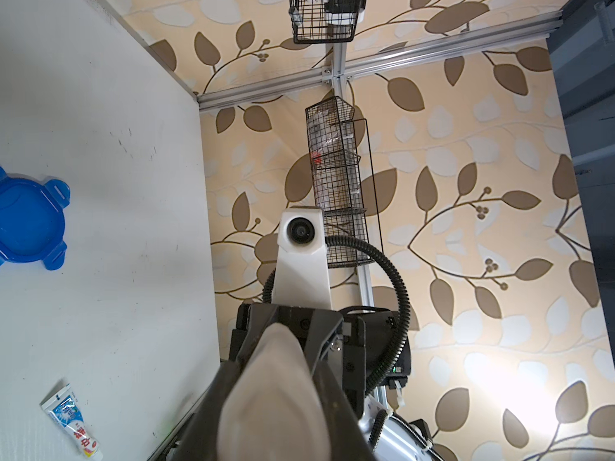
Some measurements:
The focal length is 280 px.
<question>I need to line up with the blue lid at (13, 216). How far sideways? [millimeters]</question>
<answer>left 272</answer>
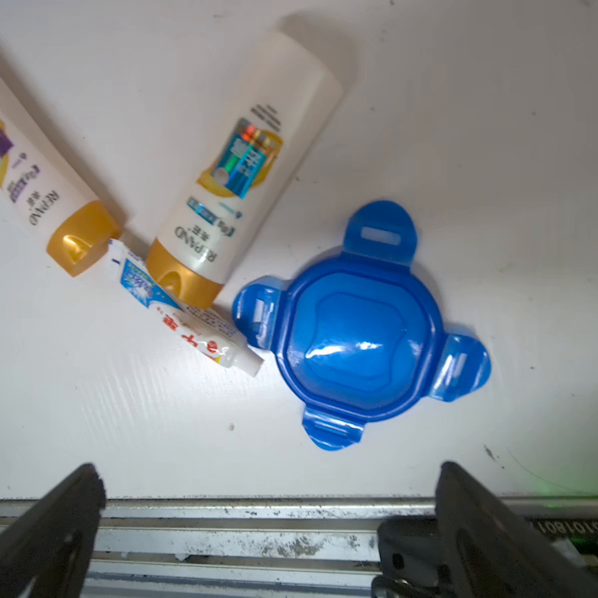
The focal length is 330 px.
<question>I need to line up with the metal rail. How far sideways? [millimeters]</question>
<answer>left 15</answer>
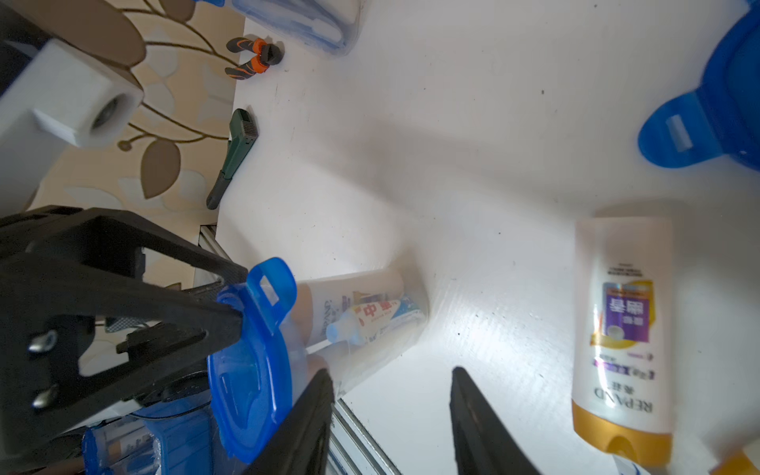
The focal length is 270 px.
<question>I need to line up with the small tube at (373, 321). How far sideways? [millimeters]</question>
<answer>left 10</answer>
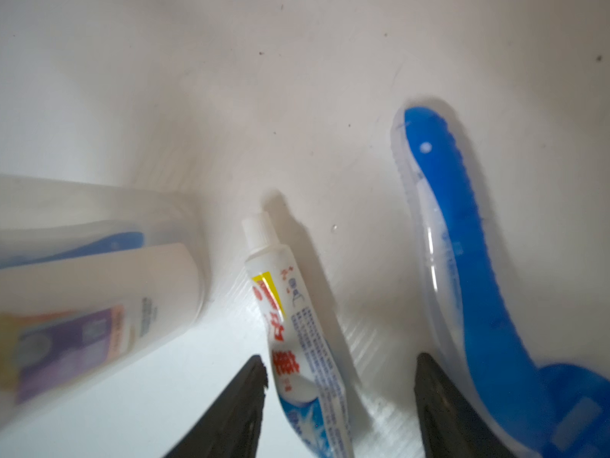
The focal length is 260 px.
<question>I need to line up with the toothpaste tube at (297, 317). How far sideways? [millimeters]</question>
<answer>left 15</answer>
